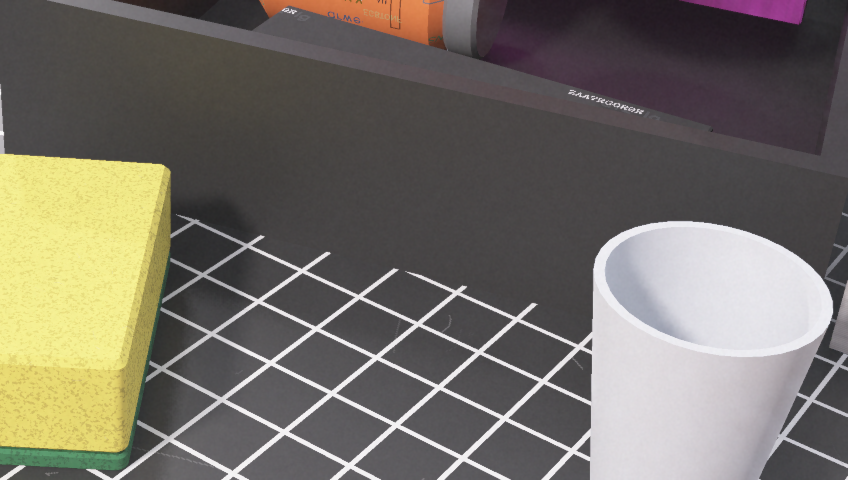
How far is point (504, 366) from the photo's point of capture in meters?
0.524

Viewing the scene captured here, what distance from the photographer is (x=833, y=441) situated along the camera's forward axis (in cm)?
50.5

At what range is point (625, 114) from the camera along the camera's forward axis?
1.706 feet

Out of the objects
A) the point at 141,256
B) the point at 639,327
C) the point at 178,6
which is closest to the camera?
the point at 639,327

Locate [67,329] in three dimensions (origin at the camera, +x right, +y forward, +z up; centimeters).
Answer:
(-10.2, 45.4, -2.6)

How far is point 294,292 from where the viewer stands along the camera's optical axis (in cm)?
54.9

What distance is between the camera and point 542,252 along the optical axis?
54.5 cm

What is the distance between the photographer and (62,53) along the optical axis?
564mm

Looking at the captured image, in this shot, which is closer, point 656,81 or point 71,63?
point 71,63

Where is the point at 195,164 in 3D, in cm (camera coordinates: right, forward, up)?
(-8.2, 57.1, 2.7)

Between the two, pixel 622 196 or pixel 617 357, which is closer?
pixel 617 357

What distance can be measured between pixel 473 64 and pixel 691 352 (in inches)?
8.89

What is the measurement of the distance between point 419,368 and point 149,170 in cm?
11.3

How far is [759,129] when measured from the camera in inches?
26.63

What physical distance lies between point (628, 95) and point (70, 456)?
32.7 cm

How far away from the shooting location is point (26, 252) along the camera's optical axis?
485 millimetres

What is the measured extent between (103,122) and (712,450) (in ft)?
0.855
